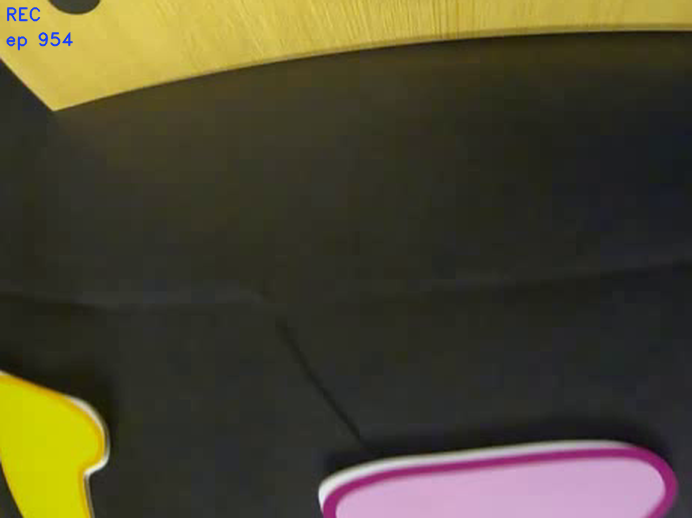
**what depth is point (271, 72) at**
0.343m, roughly.

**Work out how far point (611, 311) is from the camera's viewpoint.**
0.192m from the camera.

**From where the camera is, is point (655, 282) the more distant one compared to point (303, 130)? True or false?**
False

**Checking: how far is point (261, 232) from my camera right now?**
0.270m, roughly.

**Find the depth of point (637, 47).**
About 0.274m from the camera.

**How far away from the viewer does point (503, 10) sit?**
I'd estimate 0.296m.

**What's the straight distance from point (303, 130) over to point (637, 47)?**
It's about 0.254m.

